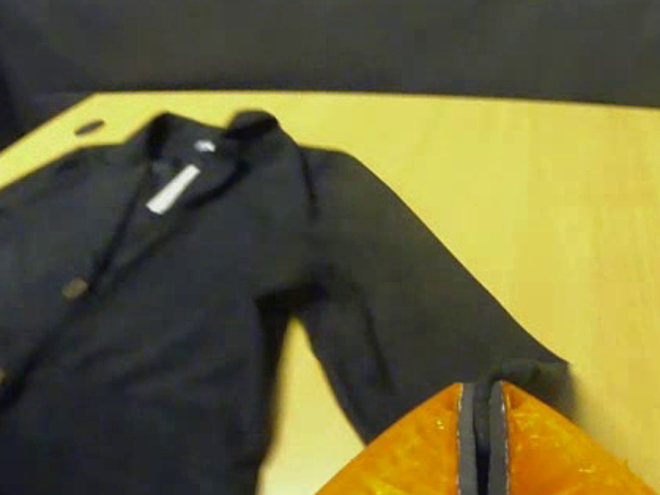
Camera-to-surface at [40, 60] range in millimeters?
1004 mm
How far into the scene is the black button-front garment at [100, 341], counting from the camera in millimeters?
362 mm
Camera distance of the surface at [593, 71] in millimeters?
599 mm
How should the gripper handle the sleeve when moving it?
Pinch the fabric firmly near the cuff and move it slowly so it doesn't snag or bunch up.
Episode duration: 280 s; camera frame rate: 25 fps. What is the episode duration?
The episode duration is 280 s.
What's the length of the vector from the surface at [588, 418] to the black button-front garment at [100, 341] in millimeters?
338 mm
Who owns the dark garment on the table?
Can't tell from the photo.
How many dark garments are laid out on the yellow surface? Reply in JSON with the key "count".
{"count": 1}
